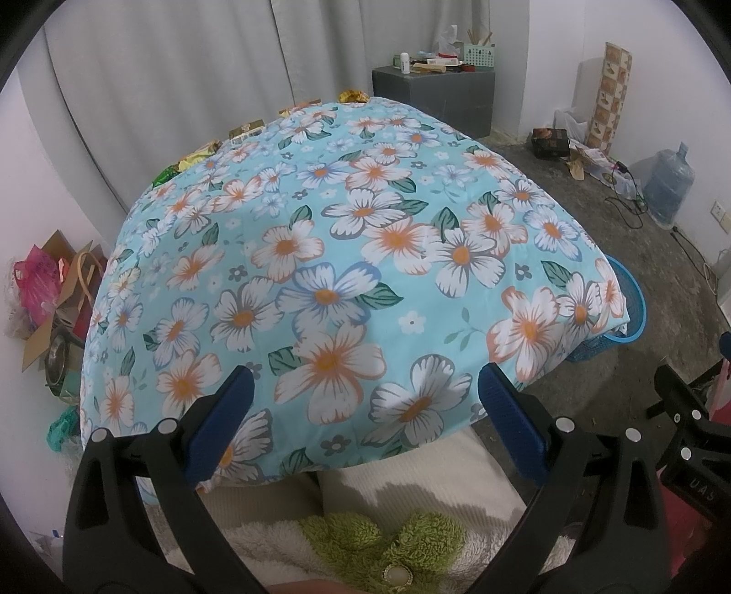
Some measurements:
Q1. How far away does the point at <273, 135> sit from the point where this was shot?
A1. 421 mm

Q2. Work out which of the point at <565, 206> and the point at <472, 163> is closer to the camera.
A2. the point at <472, 163>

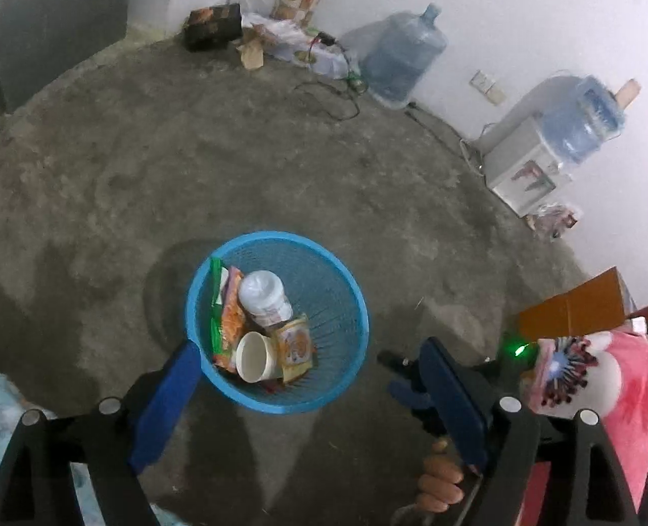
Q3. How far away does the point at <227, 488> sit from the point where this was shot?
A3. 450 mm

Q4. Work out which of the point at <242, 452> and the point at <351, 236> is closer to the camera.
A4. the point at <242, 452>

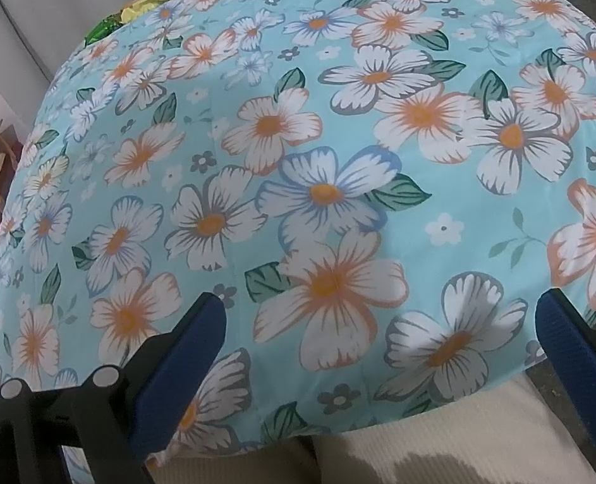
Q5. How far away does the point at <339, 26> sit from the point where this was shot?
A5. 298 mm

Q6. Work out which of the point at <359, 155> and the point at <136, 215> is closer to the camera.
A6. the point at <359, 155>

